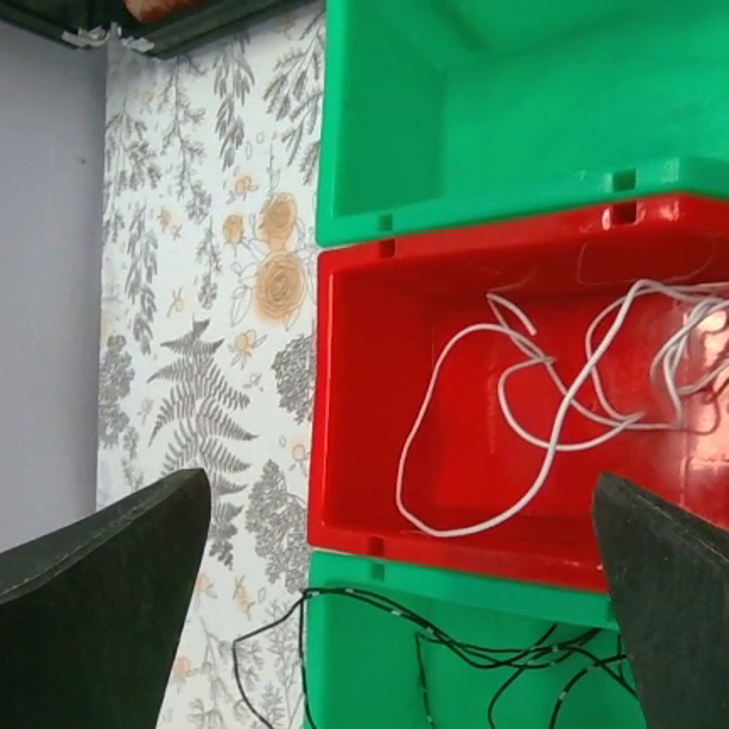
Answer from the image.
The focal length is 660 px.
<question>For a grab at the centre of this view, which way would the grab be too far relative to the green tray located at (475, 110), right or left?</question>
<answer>left</answer>
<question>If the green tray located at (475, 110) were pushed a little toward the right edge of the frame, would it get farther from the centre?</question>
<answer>yes</answer>
